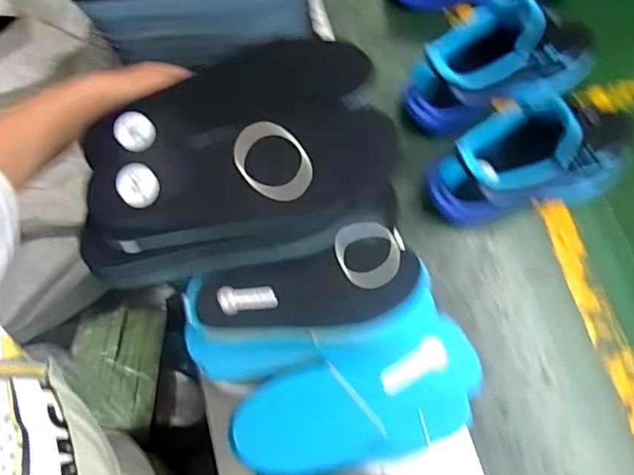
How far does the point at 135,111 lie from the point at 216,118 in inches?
2.59

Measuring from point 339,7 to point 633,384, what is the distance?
556 millimetres

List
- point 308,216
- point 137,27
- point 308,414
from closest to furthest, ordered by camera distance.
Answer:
point 308,216
point 308,414
point 137,27

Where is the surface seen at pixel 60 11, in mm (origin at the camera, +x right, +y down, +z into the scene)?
(-309, -272, 648)

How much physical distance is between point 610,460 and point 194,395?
0.609 m

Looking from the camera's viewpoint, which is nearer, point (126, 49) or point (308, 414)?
point (308, 414)

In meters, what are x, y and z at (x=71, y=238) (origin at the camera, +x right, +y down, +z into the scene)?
(-0.334, 0.001, 0.739)

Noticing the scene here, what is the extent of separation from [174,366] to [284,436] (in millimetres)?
534

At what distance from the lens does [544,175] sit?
1.760 feet

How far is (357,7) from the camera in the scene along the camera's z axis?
2.356 feet

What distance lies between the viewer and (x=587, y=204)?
613mm

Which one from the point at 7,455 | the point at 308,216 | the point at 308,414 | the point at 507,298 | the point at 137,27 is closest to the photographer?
the point at 7,455

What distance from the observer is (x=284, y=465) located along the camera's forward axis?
44.7 centimetres

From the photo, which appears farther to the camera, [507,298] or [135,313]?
[135,313]

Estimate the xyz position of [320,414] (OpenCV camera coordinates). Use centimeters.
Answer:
(0.3, 14.7, 45.8)

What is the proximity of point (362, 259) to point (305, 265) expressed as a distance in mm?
45

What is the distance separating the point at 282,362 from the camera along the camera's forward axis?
456 mm

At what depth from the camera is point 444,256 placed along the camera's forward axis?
1.972 feet

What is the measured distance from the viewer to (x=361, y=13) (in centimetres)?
72.4

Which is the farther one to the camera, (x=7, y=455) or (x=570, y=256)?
(x=570, y=256)

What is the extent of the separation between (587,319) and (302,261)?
0.334 metres

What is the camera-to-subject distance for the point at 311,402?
1.499ft

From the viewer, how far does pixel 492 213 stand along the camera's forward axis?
58.7cm
